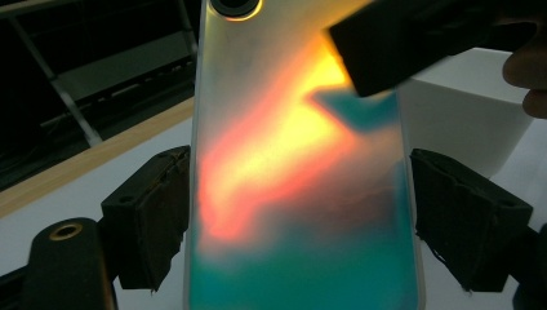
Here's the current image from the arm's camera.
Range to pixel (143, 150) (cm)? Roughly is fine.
About 40 cm.
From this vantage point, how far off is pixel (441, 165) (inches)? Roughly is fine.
About 3 in.
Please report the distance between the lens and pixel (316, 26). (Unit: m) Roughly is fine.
About 0.09 m.
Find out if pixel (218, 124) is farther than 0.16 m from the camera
No.
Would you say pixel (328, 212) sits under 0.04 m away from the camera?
No.
